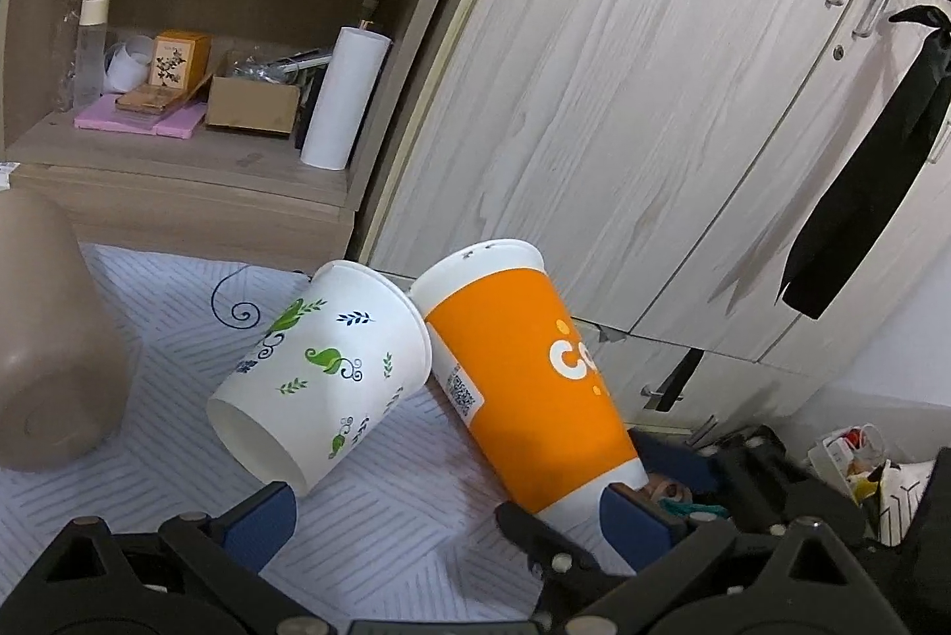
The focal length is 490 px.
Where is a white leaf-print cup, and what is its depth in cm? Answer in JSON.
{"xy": [319, 368], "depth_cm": 17.2}
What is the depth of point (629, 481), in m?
0.198
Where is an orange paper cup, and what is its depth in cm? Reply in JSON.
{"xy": [523, 374], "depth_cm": 21.4}
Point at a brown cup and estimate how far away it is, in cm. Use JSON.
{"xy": [29, 335], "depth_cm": 11.4}
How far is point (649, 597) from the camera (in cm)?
6.6
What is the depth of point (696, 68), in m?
0.385
